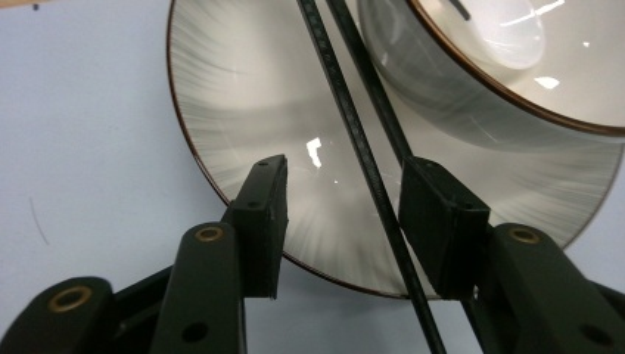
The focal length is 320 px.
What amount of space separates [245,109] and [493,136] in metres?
0.091

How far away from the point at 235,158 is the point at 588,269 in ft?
0.552

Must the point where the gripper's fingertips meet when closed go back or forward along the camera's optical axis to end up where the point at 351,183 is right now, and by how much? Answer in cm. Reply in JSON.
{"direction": "forward", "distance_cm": 1.9}

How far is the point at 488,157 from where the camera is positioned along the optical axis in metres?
0.142

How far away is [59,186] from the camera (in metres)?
0.126

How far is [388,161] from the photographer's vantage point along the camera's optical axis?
136 mm

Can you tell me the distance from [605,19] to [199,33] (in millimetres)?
152

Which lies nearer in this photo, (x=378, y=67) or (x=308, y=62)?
(x=378, y=67)

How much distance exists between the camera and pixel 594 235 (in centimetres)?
15.1

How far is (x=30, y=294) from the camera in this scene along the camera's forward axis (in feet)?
0.387

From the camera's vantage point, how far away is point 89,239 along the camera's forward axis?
124 millimetres

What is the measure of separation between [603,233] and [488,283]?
5.25 inches

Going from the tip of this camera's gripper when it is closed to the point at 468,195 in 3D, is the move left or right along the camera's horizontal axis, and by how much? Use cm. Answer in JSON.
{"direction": "right", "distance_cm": 2.5}

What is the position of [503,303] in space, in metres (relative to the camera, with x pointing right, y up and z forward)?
(0.038, -0.025, 0.064)

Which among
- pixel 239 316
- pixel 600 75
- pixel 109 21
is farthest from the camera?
pixel 109 21

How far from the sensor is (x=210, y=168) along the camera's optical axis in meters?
0.105

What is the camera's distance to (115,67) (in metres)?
0.138

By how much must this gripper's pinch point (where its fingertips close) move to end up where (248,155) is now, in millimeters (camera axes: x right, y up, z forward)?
(-35, 11, 15)

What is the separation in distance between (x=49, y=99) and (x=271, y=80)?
9.2cm

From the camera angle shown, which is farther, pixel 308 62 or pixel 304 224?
pixel 308 62

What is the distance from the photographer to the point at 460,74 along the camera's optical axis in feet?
0.250

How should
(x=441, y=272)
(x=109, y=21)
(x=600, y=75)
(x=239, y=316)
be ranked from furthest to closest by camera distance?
(x=109, y=21)
(x=600, y=75)
(x=441, y=272)
(x=239, y=316)

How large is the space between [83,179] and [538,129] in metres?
0.157

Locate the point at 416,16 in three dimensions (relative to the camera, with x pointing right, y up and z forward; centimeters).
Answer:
(2.4, 3.7, 7.4)

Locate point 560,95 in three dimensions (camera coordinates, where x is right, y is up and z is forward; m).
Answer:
(0.096, 0.032, 0.122)

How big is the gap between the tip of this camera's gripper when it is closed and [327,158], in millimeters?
25

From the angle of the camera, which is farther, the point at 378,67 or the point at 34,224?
the point at 34,224
